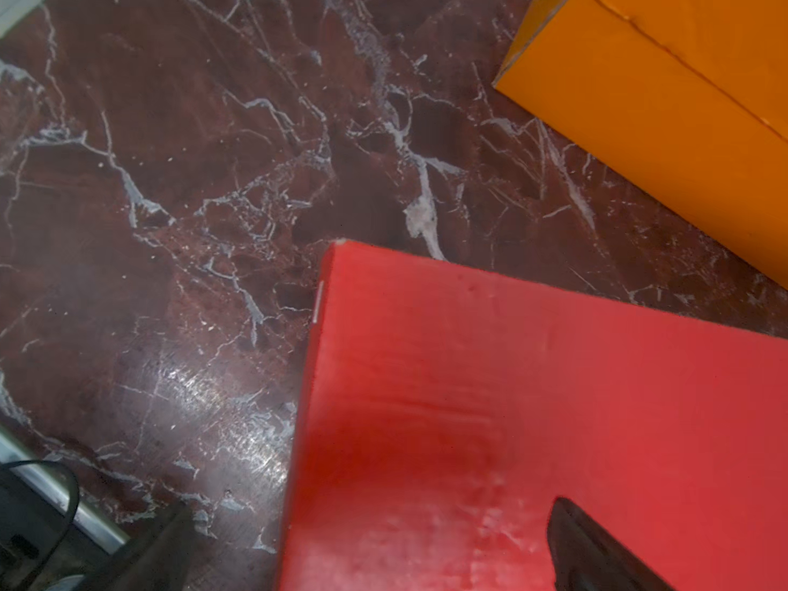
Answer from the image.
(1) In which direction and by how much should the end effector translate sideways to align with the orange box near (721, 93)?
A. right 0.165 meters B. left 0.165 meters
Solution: A. right 0.165 meters
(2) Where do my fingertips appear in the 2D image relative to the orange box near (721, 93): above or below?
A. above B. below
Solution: B. below
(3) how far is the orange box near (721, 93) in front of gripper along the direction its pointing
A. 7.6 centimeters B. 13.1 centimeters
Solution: B. 13.1 centimeters
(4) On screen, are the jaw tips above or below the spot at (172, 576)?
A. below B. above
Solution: B. above
